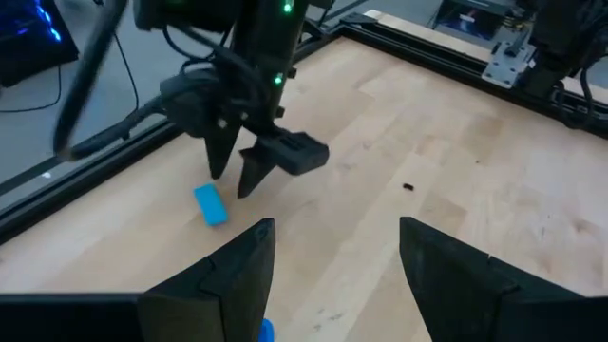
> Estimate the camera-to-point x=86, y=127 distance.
1.621 metres
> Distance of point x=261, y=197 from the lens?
0.347 metres
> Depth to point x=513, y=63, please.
0.551 metres
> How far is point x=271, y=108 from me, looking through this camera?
0.277 metres
